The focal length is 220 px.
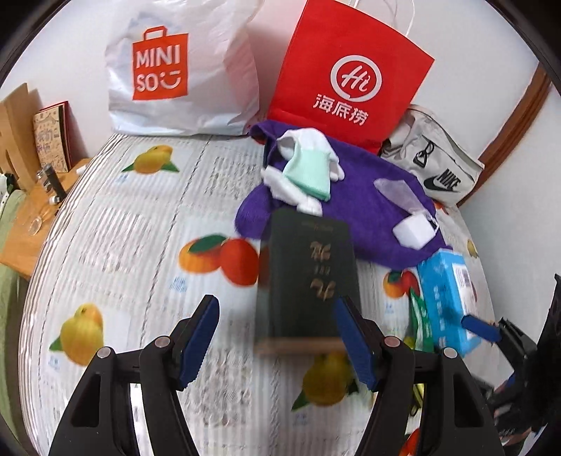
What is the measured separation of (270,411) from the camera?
0.149m

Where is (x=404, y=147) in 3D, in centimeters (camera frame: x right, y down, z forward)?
(27.0, -20.4, 36.6)

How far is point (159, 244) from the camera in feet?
0.652

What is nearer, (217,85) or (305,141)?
(217,85)

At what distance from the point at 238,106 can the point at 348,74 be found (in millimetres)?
178

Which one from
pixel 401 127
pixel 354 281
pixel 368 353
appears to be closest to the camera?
pixel 368 353

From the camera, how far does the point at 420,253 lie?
0.258m

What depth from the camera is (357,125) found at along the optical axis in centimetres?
32.1

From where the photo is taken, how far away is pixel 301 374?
6.90 inches

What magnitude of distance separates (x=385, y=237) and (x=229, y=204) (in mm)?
224

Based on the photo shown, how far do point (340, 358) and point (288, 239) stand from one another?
0.135 metres

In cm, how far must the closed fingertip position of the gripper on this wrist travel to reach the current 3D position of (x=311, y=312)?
3.2

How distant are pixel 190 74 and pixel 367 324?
290 millimetres

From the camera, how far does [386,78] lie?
23.6 cm

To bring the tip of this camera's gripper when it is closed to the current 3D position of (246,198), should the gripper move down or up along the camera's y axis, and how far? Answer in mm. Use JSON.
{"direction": "up", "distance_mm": 80}

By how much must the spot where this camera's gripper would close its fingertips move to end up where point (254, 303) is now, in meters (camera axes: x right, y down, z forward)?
(-0.022, 0.022, 0.068)

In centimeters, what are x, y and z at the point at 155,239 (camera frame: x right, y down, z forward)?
(-12.6, -0.4, 19.9)

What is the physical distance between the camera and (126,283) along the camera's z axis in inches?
6.59

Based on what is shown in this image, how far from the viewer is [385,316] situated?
0.233m

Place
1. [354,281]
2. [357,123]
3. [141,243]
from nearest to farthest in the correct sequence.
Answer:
[354,281]
[141,243]
[357,123]

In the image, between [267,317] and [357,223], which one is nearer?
[267,317]

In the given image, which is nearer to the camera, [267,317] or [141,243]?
[267,317]

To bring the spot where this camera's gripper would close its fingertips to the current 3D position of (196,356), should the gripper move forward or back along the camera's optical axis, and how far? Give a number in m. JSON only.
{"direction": "back", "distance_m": 0.054}

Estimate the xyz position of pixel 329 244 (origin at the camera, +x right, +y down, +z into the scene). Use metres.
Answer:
(0.044, 0.001, 0.179)

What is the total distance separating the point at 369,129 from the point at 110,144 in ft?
1.463

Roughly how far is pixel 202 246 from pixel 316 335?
0.463 ft

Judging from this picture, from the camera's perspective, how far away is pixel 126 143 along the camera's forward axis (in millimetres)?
253
